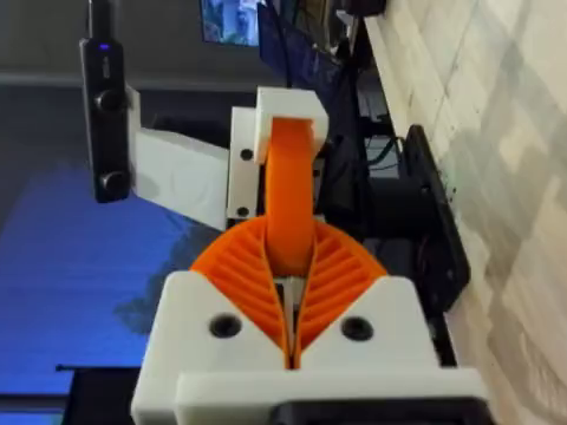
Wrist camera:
Out of the point at <32, 301> and the point at <504, 337>, the one further from the camera is the point at <32, 301>.
Looking at the point at <57, 366> and the point at <528, 201>, the one further back is the point at <57, 366>.
The range from the camera to the point at <56, 340> is 2.23 meters.
The depth of the point at <1, 39> is 3.17 meters.
The range from the camera to the point at <121, 305> is 2.38 meters.
Measured in 3D, the distance from the point at <121, 305> to the point at <528, 201> is 2.40 meters.
The 3D distance between the point at <32, 301> and the point at <504, 337> comes to 2.53 meters.
